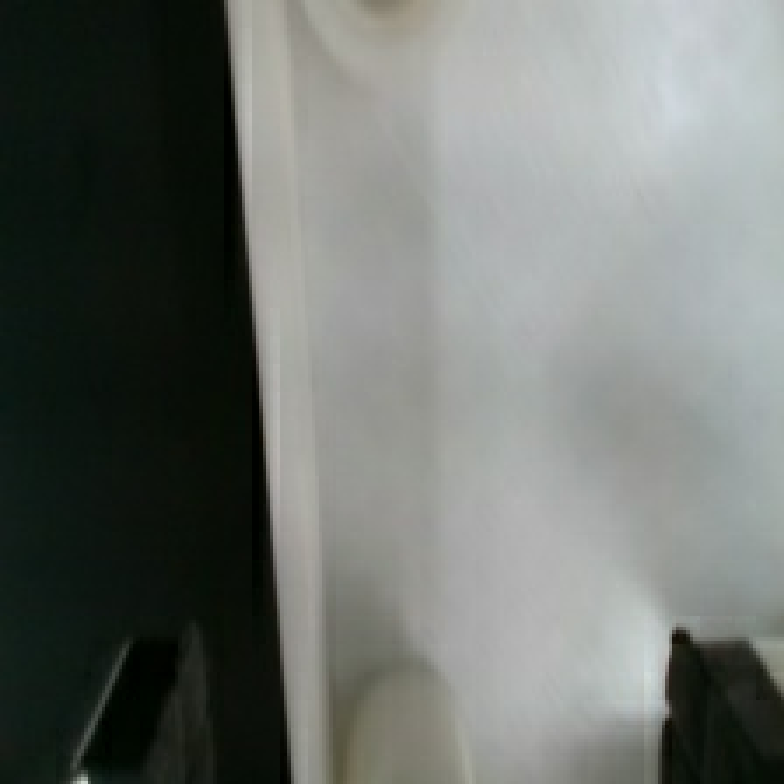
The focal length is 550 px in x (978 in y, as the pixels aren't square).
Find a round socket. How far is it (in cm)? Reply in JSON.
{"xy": [393, 719], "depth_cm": 14.2}
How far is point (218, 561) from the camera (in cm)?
13.9
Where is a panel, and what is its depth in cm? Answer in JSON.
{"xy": [526, 386], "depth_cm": 13.5}
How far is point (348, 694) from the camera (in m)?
0.147
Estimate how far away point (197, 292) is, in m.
0.125
